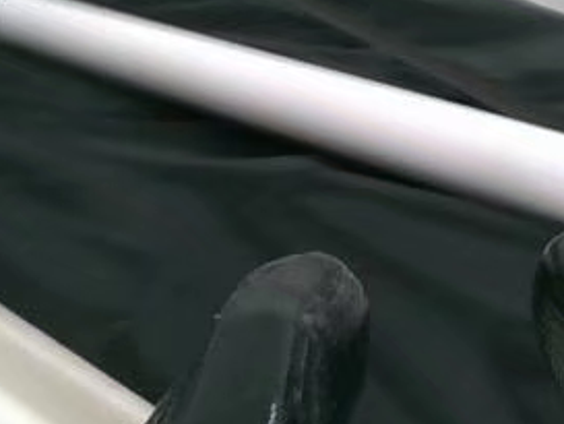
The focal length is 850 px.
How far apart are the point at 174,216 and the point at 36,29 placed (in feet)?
0.372

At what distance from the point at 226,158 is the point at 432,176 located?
2.81 inches

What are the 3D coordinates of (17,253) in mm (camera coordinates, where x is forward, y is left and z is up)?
(246, 74, -11)

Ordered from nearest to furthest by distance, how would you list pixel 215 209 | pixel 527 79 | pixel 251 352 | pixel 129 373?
pixel 251 352 < pixel 129 373 < pixel 215 209 < pixel 527 79

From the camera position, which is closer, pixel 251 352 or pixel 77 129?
pixel 251 352

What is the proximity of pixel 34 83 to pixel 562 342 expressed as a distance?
272 mm

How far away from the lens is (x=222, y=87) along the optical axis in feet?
0.953

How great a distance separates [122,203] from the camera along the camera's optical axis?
0.266m

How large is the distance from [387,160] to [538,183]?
0.162ft

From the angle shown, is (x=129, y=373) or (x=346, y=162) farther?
(x=346, y=162)

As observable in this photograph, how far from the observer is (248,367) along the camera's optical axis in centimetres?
7.1

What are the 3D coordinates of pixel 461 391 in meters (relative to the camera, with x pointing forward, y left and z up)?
(0.212, -0.046, -0.046)

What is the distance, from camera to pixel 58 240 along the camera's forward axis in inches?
9.86

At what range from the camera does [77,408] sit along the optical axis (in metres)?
0.197

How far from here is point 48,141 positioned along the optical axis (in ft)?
0.958

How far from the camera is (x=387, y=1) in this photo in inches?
16.25

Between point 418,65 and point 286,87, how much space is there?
9.8cm

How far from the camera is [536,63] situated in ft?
1.212

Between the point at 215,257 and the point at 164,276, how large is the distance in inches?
0.64

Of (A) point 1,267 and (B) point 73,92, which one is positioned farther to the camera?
(B) point 73,92

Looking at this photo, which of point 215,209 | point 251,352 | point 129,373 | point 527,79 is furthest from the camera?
point 527,79

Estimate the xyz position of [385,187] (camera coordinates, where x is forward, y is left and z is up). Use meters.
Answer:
(0.280, -0.035, 0.008)

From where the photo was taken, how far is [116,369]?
0.217 metres
